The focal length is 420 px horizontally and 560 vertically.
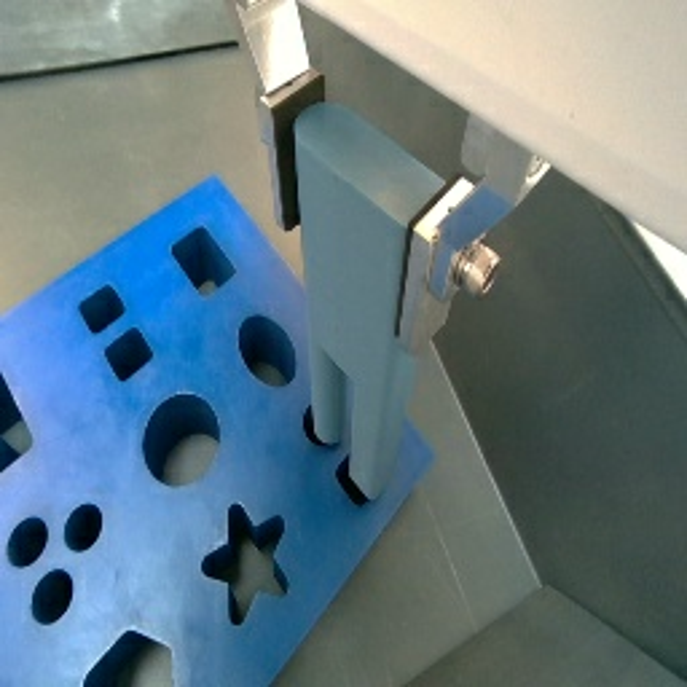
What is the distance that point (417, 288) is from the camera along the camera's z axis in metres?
0.117

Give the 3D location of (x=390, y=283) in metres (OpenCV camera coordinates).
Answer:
(0.017, -0.014, 0.127)

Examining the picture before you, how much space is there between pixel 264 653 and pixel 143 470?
0.326ft

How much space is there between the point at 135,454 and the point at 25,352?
87 millimetres

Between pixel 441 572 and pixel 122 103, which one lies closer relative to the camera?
pixel 441 572

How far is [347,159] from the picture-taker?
0.407 feet

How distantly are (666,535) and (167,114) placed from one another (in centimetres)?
46.9

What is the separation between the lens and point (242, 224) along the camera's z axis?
311 millimetres

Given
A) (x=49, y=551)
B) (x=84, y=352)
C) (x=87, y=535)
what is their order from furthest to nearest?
1. (x=84, y=352)
2. (x=87, y=535)
3. (x=49, y=551)

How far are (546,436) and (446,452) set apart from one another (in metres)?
0.071

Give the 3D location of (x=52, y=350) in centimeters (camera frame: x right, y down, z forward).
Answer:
(-17.4, 0.3, 25.5)

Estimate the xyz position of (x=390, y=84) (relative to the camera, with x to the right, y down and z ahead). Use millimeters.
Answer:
(49, -172, 369)

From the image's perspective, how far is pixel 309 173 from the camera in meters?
0.132

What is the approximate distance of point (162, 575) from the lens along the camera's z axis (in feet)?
0.707

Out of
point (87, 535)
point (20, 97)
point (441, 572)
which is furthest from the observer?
point (20, 97)

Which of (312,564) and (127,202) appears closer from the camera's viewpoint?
(312,564)

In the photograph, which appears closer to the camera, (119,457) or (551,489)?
(119,457)

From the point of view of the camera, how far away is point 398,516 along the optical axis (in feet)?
0.961

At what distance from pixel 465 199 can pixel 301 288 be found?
20.5cm

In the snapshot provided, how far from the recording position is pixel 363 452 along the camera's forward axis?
200 mm

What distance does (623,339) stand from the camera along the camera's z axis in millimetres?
229

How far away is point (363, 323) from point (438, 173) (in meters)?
0.221

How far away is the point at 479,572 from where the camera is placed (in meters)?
0.285
